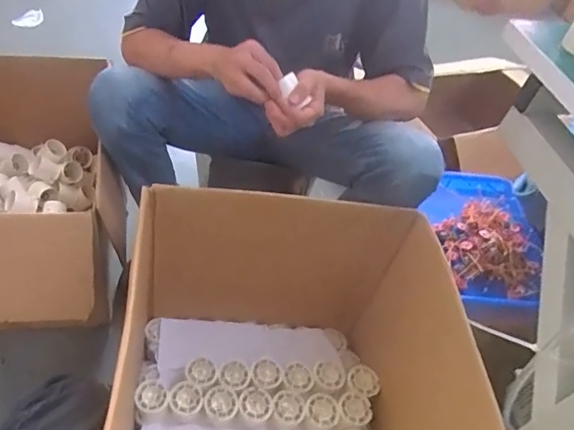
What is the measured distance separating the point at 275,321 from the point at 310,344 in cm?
8.2

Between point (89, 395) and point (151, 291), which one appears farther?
point (151, 291)

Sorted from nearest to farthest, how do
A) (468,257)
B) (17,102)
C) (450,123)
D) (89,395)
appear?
(89,395) → (468,257) → (17,102) → (450,123)

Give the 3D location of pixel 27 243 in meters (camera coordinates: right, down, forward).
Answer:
(-0.407, 0.043, 0.727)

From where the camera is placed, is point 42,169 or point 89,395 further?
point 42,169

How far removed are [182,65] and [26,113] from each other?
497 mm

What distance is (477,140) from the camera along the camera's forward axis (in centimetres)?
129.9

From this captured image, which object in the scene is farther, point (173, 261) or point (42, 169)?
point (42, 169)

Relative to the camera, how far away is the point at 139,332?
0.867m

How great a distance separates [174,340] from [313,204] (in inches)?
14.71

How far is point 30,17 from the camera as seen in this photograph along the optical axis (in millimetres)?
1858

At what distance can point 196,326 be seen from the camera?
3.054 feet

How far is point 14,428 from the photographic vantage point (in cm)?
56.1

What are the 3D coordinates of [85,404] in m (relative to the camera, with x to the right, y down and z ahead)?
(-0.271, 0.254, 0.630)

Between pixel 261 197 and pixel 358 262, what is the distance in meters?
0.220

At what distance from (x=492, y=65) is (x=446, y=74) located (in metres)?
0.129

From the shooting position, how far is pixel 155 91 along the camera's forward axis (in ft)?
2.701

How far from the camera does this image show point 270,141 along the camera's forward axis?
1119 mm

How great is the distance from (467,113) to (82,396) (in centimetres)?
153.2

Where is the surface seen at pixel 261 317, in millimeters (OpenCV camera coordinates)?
(-52, 195, 946)

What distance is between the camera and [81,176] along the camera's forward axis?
1.160 m

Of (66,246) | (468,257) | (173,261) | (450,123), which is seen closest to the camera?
(66,246)

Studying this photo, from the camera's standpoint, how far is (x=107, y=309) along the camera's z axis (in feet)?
3.246
